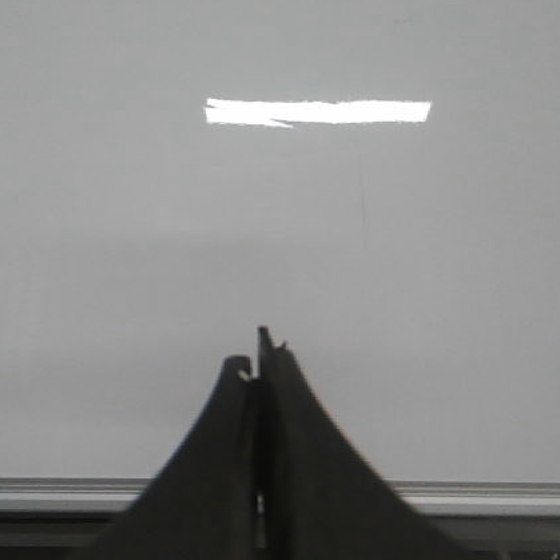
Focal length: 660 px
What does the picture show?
Dark gripper fingers in front of a blank, pale board with a bright strip near its top.

left/right distance from the fingertips to the bare whiteboard at [95, 294]
A rough figure will do.
left: 90 mm

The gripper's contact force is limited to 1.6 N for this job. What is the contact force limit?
1.6 N

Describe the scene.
A plain, light grey surface that looks like a whiteboard fills most of the view, with a bright white strip near the top that looks like a reflected light. Dark gripper fingers reach up from the bottom, partly covering a metallic-looking rail along the board's lower edge.

Ignoring left-right and up-down, how far ahead of the fingers along the gripper's axis is the bare whiteboard at [95, 294]? A rough figure will do.
228 mm

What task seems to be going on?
Unclear; perhaps approaching a whiteboard

